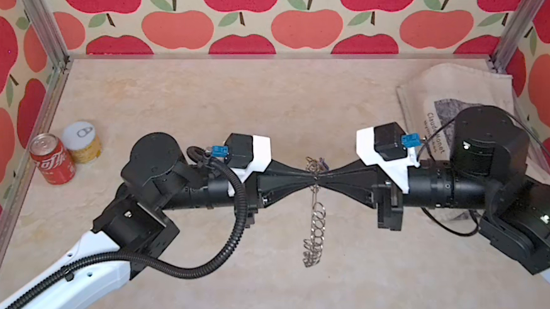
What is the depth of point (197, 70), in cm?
121.7
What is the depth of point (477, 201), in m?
0.518
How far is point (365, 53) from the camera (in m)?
1.268
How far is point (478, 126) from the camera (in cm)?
47.9
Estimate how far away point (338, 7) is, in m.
1.178
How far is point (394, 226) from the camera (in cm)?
54.7
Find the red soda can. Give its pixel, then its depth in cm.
(55, 162), 93.1 cm
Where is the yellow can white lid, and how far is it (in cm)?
(80, 138), 101.2 cm
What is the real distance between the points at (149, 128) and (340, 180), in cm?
64.4
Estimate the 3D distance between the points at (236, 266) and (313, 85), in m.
0.501
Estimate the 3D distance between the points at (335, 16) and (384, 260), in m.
0.608
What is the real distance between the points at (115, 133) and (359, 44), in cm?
67.3
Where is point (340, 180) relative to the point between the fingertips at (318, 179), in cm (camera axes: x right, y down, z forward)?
2.3, -0.4, -2.5
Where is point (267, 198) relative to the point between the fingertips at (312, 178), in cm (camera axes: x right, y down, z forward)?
-5.7, 2.8, 0.8
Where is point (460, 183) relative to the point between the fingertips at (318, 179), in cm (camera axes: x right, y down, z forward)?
15.1, -0.7, -6.6
